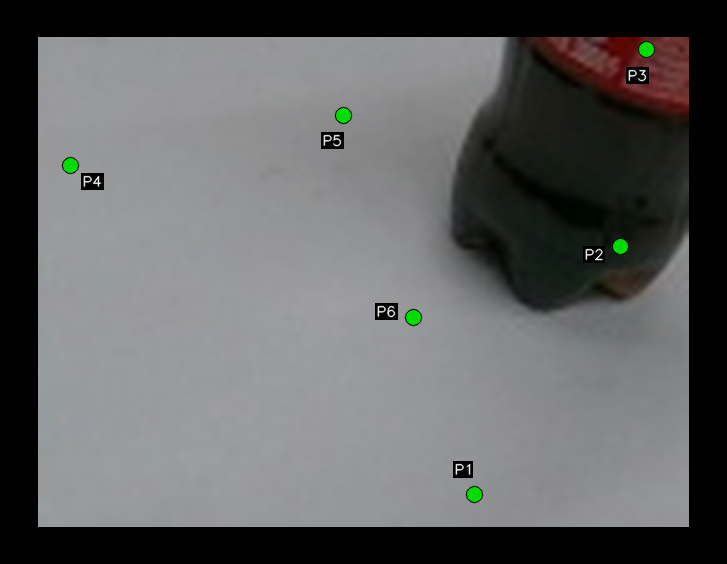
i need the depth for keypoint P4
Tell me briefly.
The camera is 0.275 m from keypoint P4.
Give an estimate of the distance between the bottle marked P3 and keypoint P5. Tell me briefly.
Looks like 0.103 m.
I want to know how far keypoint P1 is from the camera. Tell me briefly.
Its depth is about 0.233 m.
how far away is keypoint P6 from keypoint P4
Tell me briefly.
Roughly 0.094 m.
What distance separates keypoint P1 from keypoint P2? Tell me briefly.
Just about 0.077 m.
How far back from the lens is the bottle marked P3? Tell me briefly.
The depth is 0.239 m.
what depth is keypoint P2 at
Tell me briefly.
0.272 m, roughly.
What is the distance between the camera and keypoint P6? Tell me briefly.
It's roughly 0.268 m from the lens.
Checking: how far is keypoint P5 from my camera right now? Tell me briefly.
It's roughly 0.318 m from the lens.
